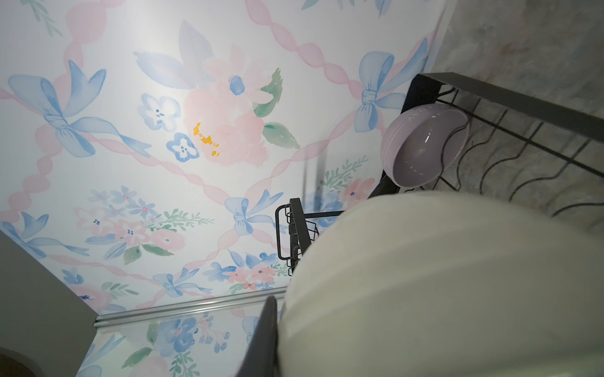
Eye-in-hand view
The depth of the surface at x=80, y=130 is 388mm.
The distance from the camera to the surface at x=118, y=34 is 314mm.
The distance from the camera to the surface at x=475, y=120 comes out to 290mm.
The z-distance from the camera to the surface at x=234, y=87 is 377mm.
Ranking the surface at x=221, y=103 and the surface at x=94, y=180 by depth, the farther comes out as the surface at x=94, y=180.
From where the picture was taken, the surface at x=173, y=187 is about 487mm away.
